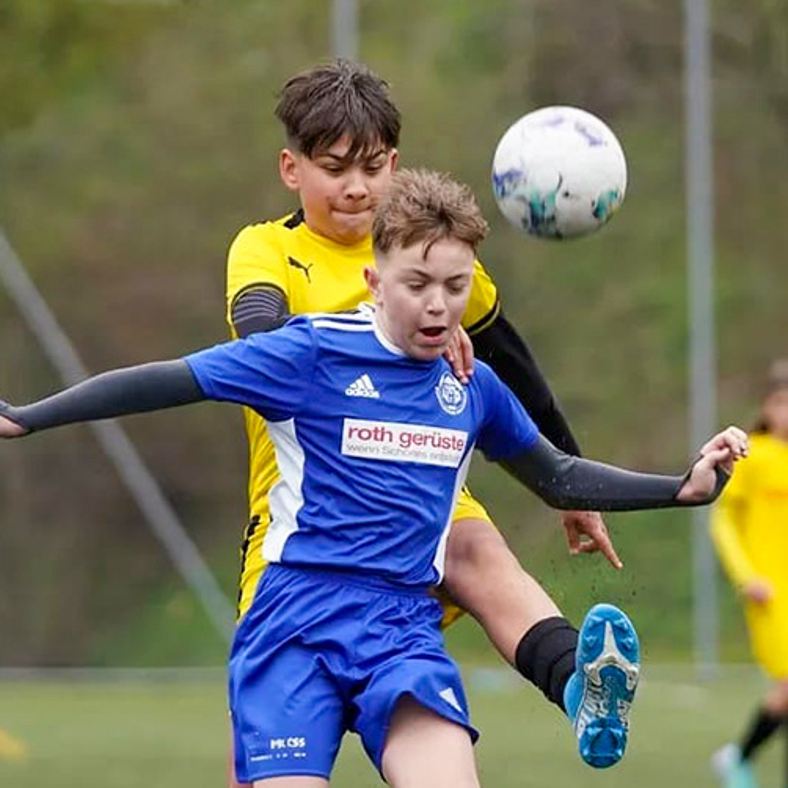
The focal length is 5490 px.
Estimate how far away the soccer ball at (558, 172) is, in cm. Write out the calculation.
Edge pixels: (491, 172), (627, 172)
Physical span ≈ 27.7 cm
Span in the image = 627 − 491 = 136 px
Depth = focal length × physical span ÷ span in the image = 5490 × 27.7 ÷ 136 = 1118.2 cm
